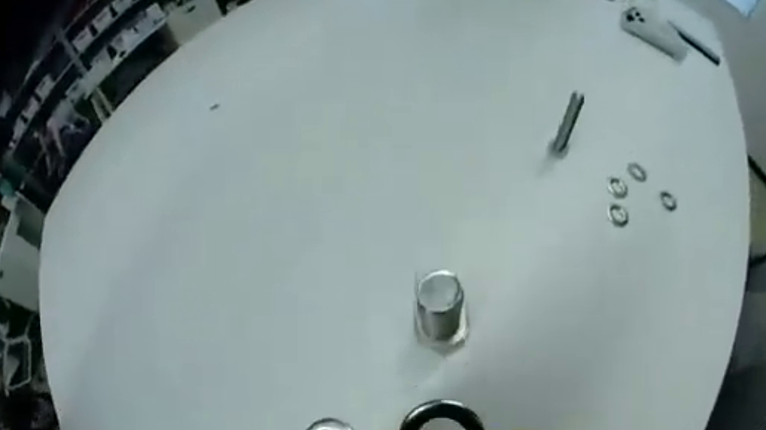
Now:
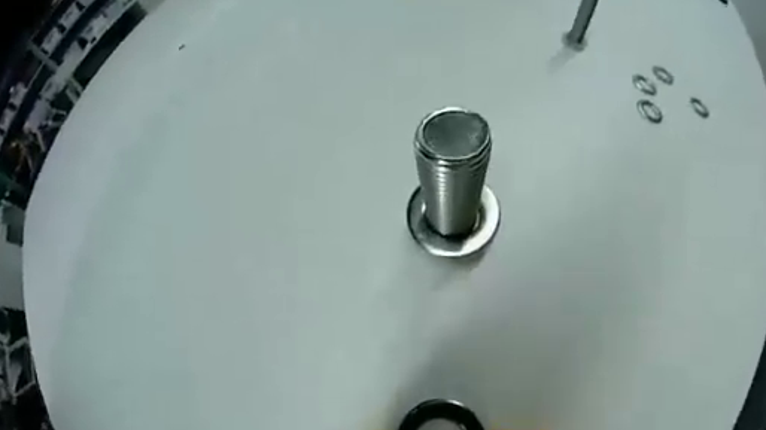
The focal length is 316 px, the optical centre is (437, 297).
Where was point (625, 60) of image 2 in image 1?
[603, 159]
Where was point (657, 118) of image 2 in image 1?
[624, 220]
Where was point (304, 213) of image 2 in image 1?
[330, 301]
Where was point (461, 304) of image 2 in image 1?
[445, 381]
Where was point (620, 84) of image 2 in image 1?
[594, 188]
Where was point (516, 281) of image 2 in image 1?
[487, 366]
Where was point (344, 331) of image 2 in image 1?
[358, 394]
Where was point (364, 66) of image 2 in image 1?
[380, 171]
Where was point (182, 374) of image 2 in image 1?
[218, 412]
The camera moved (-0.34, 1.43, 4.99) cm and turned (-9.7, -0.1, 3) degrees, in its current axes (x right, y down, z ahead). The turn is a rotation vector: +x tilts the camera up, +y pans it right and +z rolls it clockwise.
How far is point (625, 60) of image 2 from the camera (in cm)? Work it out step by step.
In image 1: (603, 159)
Lens distortion: too large to triangulate
Depth ≈ 15.0 cm
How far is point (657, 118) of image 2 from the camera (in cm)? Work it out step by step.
In image 1: (624, 220)
Lens distortion: too large to triangulate
Depth ≈ 14.3 cm
